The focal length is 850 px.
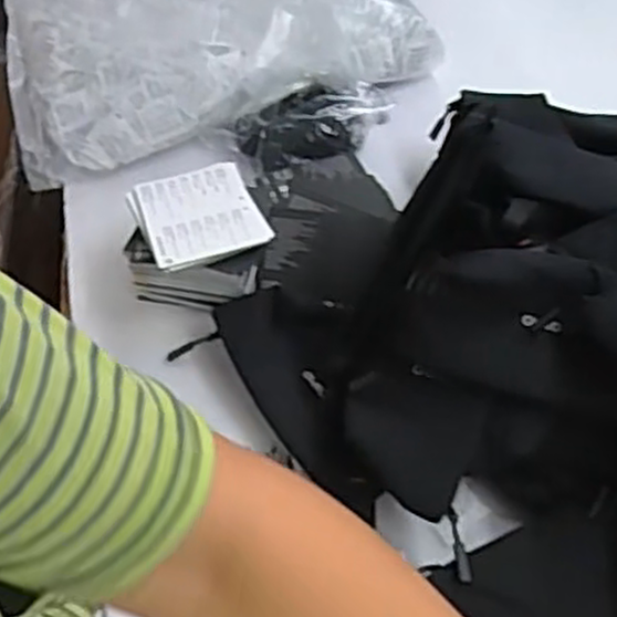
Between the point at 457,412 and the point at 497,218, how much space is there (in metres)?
0.154

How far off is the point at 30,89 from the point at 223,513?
0.696 metres

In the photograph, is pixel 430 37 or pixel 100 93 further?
pixel 430 37

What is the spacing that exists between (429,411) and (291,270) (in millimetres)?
199

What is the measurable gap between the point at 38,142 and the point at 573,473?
0.581 m

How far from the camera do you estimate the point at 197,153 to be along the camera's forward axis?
33.66 inches

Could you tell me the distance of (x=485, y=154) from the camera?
653 mm

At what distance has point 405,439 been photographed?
1.980 feet

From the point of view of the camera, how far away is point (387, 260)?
0.680 metres

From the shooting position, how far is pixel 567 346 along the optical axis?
0.581 m

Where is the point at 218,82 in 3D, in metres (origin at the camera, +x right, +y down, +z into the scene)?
(-0.091, -0.229, 0.835)

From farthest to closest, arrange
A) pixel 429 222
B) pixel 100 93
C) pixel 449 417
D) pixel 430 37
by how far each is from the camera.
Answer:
pixel 430 37
pixel 100 93
pixel 429 222
pixel 449 417

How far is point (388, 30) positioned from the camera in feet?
2.955

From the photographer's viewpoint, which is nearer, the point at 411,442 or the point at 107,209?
the point at 411,442

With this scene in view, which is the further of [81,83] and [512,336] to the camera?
[81,83]

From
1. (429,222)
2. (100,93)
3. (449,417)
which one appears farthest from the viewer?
(100,93)

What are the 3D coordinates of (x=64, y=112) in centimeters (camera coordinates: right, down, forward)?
(-24.6, -19.9, 83.7)

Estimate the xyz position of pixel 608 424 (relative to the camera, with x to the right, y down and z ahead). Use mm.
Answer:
(195, 73, 566)

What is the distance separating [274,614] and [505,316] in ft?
1.124

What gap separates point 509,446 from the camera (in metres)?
0.588

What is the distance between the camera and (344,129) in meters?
0.808

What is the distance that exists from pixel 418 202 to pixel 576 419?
0.202 meters

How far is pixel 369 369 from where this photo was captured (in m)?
0.608
